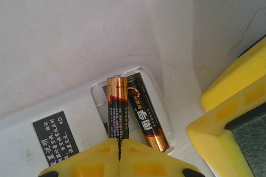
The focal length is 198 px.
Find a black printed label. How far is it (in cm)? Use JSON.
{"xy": [55, 138], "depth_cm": 10.2}
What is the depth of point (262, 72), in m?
0.10
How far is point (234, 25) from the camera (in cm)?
12.6
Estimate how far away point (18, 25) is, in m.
0.12
